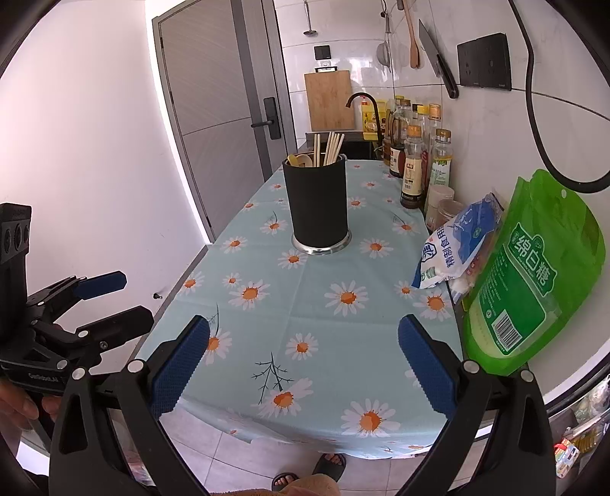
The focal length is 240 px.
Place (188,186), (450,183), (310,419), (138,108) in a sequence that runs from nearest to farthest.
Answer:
(310,419)
(450,183)
(138,108)
(188,186)

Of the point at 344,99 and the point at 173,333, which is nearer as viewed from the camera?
the point at 173,333

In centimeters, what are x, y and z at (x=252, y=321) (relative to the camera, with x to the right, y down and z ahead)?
(-7.2, 10.0, 32.6)

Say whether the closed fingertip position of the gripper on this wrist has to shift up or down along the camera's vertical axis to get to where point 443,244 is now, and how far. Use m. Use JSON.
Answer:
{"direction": "up", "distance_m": 0.050}

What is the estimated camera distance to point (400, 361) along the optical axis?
0.804 feet

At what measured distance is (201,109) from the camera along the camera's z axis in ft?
4.20

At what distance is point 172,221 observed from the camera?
63.50 inches

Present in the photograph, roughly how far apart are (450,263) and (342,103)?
1160 mm

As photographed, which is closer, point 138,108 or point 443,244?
point 443,244

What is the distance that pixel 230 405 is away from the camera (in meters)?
0.23

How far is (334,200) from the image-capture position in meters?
0.38

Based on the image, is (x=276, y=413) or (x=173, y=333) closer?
(x=276, y=413)

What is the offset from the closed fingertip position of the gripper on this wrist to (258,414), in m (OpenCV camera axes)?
(-0.051, 0.146, 0.087)

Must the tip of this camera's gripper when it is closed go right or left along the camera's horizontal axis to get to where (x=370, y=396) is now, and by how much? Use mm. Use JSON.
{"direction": "right", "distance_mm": 75}

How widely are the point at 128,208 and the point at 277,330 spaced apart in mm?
1470

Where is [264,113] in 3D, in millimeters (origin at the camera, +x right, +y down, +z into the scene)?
(-234, -860, 1254)

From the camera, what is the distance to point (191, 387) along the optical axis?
245mm

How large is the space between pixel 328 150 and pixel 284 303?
0.920ft

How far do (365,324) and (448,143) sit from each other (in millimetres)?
382

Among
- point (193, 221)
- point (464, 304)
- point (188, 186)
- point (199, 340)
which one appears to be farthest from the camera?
point (193, 221)

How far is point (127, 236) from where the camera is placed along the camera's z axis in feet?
4.01

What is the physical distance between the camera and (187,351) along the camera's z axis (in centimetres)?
8.4

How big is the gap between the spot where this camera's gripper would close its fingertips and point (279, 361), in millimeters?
176

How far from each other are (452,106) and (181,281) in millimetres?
1961

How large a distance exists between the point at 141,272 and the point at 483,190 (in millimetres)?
1790

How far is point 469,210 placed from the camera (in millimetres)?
293

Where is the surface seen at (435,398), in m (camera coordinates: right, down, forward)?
(0.050, 0.054, 0.064)
